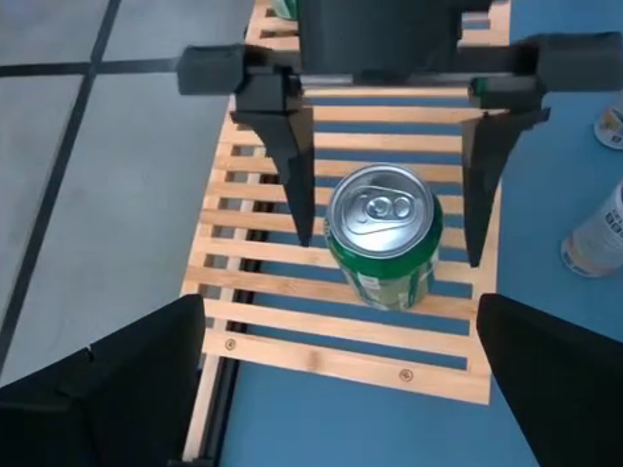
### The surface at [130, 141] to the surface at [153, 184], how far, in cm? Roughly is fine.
23 centimeters

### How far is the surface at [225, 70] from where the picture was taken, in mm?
189 millimeters

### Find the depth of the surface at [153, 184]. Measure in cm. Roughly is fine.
157 centimeters

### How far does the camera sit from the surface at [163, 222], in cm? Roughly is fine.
151 centimeters

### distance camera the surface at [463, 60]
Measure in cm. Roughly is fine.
18 centimeters

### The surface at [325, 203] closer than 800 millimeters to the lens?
Yes

